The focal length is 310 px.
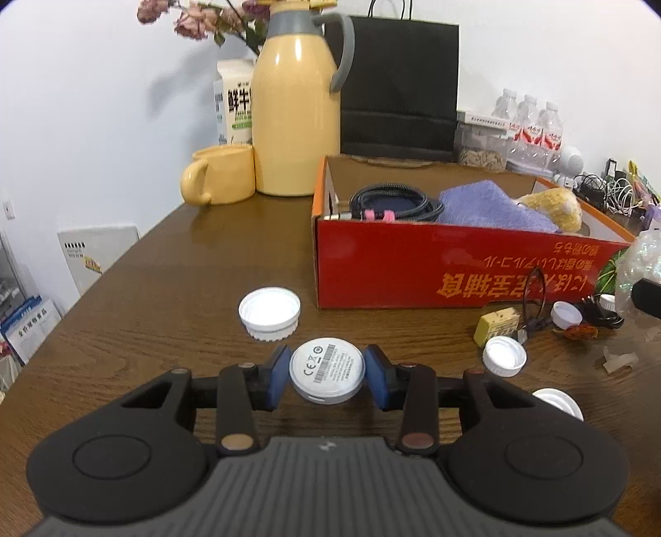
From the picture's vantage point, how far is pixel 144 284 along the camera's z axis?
256 mm

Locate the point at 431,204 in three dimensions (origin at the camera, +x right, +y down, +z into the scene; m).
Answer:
(0.099, -0.070, 0.285)

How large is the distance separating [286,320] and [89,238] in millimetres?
992

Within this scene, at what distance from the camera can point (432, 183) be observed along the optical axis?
1.285ft

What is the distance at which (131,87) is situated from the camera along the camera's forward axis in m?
0.566

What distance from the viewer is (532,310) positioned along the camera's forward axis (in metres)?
0.217

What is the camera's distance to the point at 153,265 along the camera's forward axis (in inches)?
11.23

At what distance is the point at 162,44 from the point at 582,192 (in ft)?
3.709

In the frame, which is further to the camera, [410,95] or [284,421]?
[410,95]

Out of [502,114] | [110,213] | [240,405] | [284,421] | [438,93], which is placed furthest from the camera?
[110,213]

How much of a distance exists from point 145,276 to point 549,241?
0.356 metres

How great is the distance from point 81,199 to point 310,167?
2.728ft

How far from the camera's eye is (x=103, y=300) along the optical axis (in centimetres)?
23.1

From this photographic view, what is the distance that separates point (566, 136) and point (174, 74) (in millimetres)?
1001

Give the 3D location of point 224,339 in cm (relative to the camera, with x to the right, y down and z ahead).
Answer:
(-7.1, 4.3, 20.0)

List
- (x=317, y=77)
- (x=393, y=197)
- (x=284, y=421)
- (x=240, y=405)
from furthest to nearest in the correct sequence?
(x=317, y=77) > (x=393, y=197) > (x=284, y=421) > (x=240, y=405)

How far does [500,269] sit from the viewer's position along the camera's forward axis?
0.661 ft

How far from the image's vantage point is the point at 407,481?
0.047 m

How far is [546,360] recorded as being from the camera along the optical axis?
0.570 feet

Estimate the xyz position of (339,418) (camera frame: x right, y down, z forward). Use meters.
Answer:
(0.005, 0.074, 0.150)

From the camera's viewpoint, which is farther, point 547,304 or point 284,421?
point 547,304

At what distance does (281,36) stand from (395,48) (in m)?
0.226

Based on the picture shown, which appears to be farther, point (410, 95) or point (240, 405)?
point (410, 95)
